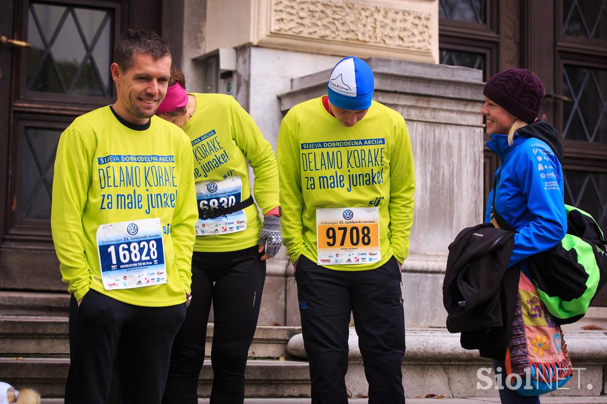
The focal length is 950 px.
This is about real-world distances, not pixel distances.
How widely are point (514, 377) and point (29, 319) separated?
10.7ft

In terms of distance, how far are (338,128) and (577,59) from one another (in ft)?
16.8

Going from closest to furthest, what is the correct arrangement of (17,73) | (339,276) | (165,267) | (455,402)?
(165,267) < (339,276) < (455,402) < (17,73)

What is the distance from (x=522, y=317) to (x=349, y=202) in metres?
1.07

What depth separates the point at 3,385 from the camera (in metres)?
2.68

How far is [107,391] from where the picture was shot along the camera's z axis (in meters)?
3.83

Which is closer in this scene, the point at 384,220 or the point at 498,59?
the point at 384,220

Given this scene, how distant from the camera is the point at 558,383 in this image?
4.20 meters

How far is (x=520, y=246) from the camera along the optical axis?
4200 mm

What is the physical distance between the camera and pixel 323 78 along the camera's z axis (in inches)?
269

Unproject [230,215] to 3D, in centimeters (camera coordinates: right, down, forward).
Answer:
(-36, 7, 474)

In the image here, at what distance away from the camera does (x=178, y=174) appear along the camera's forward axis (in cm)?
410

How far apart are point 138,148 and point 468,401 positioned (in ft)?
10.0

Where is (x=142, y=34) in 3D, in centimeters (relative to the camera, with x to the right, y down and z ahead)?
(-67, -70, 397)

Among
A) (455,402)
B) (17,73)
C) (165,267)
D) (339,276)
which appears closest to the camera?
(165,267)

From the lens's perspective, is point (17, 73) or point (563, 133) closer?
point (17, 73)

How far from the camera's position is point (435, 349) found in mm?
6129

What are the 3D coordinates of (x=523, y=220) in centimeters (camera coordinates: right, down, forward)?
(100, 8, 436)

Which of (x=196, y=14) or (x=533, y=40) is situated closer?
(x=196, y=14)

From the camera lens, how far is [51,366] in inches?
216

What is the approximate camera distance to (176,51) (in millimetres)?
7609

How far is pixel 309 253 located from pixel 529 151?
1226 millimetres

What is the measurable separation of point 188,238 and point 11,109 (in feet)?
12.6
